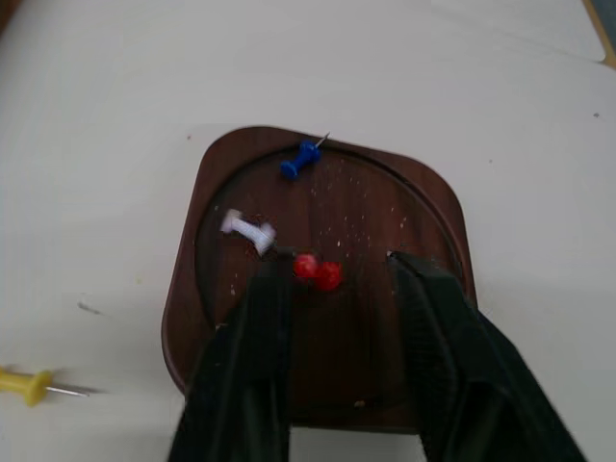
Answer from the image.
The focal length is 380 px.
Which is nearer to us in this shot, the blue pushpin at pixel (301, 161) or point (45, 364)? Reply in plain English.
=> It's point (45, 364).
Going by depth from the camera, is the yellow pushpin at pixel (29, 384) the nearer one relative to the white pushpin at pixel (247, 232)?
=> Yes.
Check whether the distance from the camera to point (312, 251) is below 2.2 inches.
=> No.
